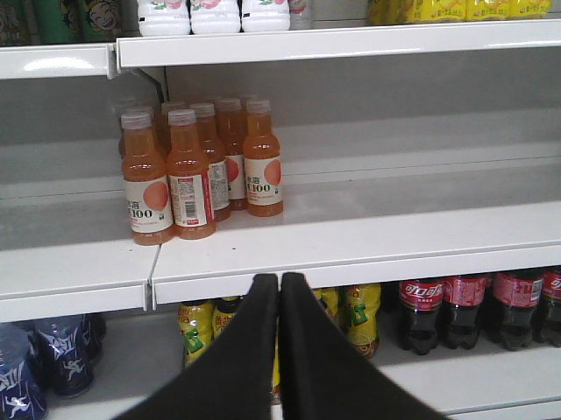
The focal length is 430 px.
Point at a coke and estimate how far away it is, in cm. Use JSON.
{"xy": [419, 295], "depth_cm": 79.6}
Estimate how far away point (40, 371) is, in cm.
73.9
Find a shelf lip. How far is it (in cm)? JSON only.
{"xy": [188, 50], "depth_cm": 47.2}
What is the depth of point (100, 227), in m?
0.746
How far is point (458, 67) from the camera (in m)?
0.875
